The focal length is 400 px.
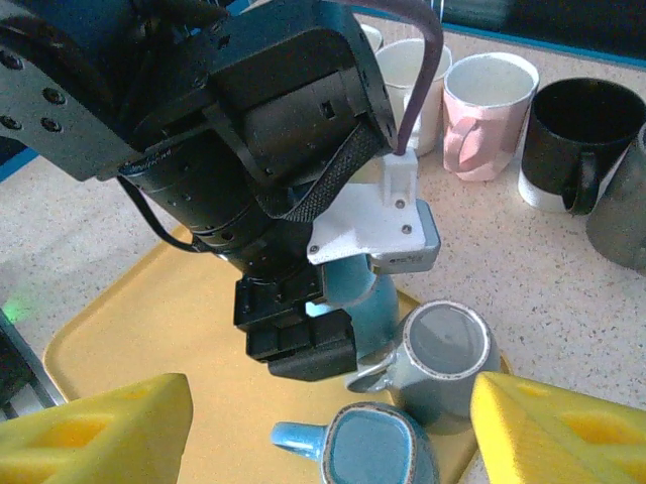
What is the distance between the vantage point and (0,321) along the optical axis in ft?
1.440

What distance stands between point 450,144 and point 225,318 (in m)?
0.269

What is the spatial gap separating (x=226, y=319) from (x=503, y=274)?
0.271m

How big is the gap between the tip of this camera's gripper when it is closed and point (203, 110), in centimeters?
11.1

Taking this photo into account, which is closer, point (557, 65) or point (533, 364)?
point (533, 364)

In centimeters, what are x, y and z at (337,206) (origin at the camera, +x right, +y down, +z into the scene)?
(0.8, -2.4, 23.4)

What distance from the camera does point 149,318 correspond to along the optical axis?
16.05 inches

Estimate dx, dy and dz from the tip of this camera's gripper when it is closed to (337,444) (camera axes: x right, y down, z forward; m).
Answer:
(0.006, 0.075, 0.125)

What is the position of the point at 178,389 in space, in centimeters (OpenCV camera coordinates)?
(-3.2, 3.1, 8.6)

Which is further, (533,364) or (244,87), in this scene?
(533,364)

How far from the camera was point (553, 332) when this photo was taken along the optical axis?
1.095 feet

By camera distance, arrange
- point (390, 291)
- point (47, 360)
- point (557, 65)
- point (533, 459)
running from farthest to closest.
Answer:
point (557, 65) → point (47, 360) → point (390, 291) → point (533, 459)

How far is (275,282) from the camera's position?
239 millimetres

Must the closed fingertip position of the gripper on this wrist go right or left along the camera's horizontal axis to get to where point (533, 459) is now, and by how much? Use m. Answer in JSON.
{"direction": "right", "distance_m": 0.035}

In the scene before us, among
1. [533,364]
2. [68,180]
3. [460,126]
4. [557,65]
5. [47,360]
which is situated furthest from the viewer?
[68,180]

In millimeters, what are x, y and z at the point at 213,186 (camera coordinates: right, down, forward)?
(-51, -27, 180)

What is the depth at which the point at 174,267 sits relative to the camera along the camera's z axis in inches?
17.32

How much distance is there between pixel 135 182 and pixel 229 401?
9.46 inches

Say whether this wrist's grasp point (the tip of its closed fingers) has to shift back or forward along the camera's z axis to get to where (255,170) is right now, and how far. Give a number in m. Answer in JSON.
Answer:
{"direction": "forward", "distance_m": 0.072}

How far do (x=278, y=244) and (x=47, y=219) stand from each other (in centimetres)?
46.8

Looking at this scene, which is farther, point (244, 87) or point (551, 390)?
point (244, 87)

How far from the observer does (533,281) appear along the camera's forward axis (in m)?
0.363

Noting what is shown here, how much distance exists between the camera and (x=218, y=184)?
0.593 feet

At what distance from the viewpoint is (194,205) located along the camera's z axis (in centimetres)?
18.2

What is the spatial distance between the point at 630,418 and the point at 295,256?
0.181 m

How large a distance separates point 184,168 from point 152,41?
5.3cm

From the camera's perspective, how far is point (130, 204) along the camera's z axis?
1.701 ft
